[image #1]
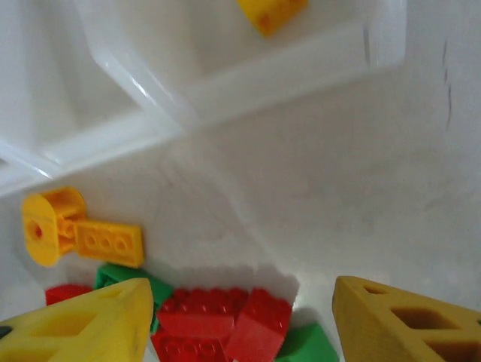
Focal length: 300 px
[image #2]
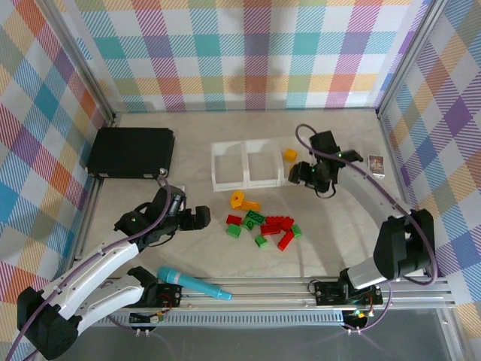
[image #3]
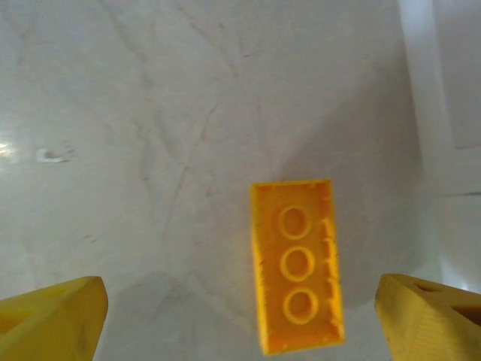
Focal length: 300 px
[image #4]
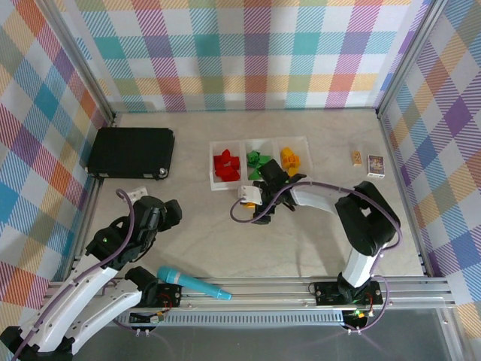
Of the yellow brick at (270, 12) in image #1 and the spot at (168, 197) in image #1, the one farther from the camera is the spot at (168, 197) in image #1.
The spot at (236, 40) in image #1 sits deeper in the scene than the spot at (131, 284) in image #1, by 10.2 cm.
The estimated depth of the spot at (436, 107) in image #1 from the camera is 16.0 cm.
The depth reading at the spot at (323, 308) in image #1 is 20.5 cm.
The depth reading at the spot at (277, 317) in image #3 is 11.0 cm.
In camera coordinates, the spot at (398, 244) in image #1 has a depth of 18.0 cm.
